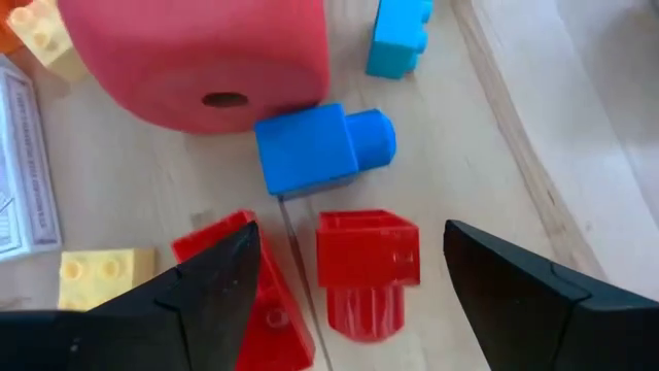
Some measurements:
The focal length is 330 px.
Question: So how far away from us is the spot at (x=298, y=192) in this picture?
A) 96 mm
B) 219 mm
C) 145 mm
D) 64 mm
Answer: C)

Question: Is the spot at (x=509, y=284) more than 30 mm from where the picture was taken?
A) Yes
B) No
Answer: A)

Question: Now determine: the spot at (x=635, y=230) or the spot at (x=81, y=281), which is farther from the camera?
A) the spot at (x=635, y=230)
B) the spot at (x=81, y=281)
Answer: A)

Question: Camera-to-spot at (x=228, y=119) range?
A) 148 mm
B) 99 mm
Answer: A)

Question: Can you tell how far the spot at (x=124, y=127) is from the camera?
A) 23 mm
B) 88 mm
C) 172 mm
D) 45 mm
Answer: C)

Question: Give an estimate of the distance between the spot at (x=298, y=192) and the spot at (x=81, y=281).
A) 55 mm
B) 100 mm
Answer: B)

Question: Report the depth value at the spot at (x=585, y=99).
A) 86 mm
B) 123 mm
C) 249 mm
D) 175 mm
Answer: D)

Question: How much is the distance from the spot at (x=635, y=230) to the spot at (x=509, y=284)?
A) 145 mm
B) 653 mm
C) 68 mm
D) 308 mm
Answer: A)

